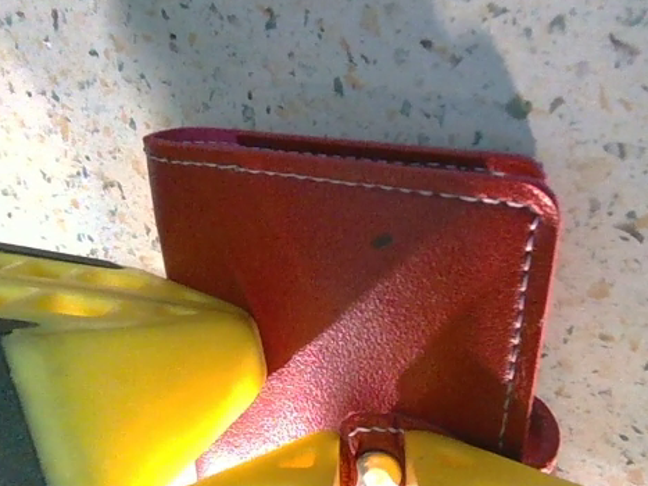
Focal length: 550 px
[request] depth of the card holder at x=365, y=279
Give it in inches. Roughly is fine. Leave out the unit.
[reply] 3
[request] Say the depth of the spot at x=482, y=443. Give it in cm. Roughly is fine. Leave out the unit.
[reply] 8
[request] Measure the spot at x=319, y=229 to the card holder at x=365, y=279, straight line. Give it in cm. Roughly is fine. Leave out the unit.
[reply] 1
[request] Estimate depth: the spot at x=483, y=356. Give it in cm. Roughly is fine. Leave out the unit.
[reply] 8
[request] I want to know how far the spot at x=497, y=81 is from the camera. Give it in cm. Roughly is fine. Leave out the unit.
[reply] 8
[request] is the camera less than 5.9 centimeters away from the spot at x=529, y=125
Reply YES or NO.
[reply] NO
